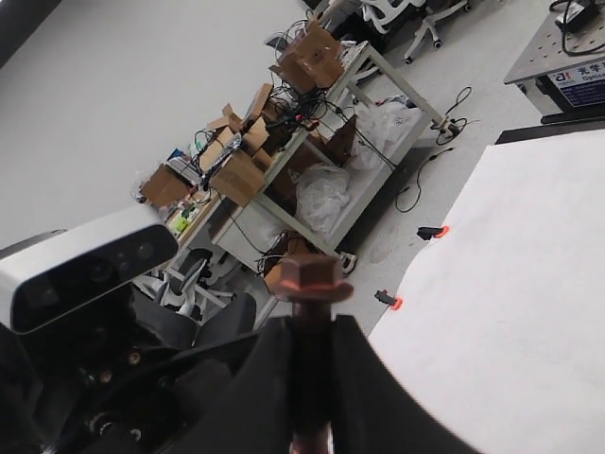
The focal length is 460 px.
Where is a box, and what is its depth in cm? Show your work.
Position in the image: (238, 180)
Opposite edges: (225, 196), (253, 162)
Apparent span = √((253 − 225)² + (196 − 162)²) = 44 px
Physical span ≈ 18.5 cm
Depth = focal length × physical span ÷ apparent span = 460 × 18.5 ÷ 44 = 193.4 cm
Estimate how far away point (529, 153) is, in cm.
63.4
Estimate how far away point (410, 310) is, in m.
0.617
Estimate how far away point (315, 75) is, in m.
2.027
